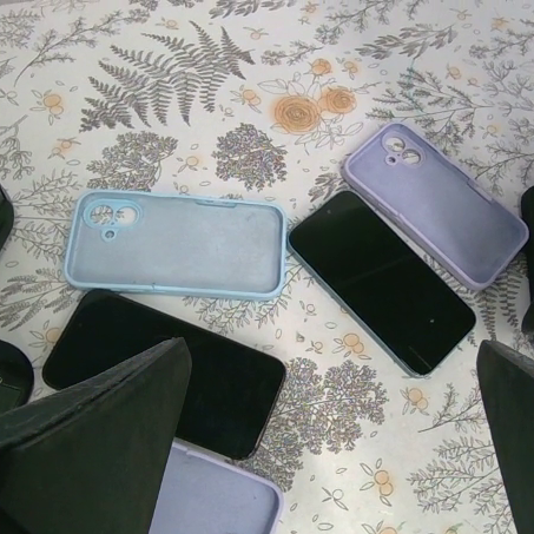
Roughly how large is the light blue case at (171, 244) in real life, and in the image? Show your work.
Physical span ≈ 15.3 cm
Opposite edges: (69, 238), (284, 251)
Span in pixels = √((284 − 69)² + (251 − 238)²) = 215 px
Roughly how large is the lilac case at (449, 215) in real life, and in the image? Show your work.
Physical span ≈ 15.4 cm
Opposite edges: (364, 144), (506, 264)
Span in pixels = √((506 − 364)² + (264 − 144)²) = 186 px
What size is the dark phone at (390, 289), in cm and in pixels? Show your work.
Physical span ≈ 14.5 cm
Opposite edges: (313, 212), (451, 350)
Span in pixels = √((451 − 313)² + (350 − 212)²) = 195 px
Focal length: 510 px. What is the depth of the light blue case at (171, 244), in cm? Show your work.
Depth = focal length × physical span / span in pixels = 510 × 15.3 / 215 = 36.3 cm
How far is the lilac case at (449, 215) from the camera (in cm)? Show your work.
Depth = focal length × physical span / span in pixels = 510 × 15.4 / 186 = 42.2 cm
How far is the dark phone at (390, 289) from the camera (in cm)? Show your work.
Depth = focal length × physical span / span in pixels = 510 × 14.5 / 195 = 37.9 cm
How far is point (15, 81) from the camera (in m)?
0.399
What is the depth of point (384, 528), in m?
0.327
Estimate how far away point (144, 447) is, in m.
0.119
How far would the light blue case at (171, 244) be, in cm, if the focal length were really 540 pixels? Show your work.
Depth = focal length × physical span / span in pixels = 540 × 15.3 / 215 = 38.4 cm
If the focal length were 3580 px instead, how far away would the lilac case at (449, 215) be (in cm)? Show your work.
Depth = focal length × physical span / span in pixels = 3580 × 15.4 / 186 = 296.4 cm
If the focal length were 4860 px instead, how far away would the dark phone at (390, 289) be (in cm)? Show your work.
Depth = focal length × physical span / span in pixels = 4860 × 14.5 / 195 = 361.4 cm
